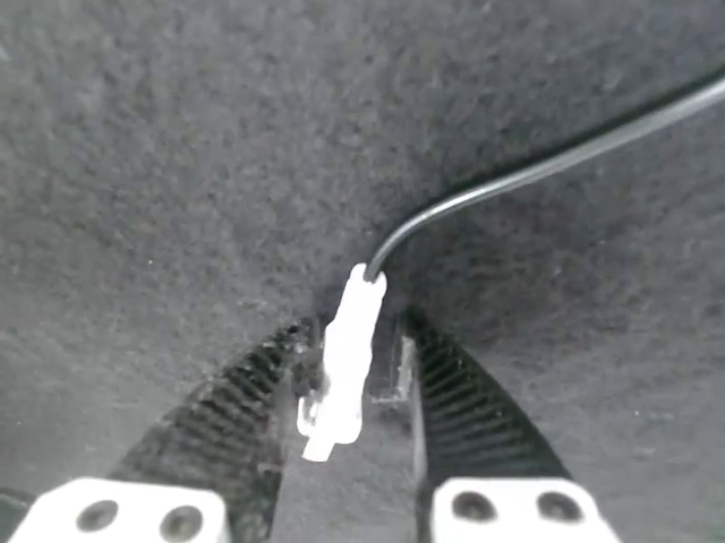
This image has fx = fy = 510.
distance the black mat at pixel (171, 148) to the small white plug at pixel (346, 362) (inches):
2.3
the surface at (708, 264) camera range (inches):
3.9
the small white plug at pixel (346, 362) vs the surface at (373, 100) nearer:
surface at (373, 100)
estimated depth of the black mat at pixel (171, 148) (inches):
3.7
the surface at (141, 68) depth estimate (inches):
3.3
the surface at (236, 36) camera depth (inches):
3.1
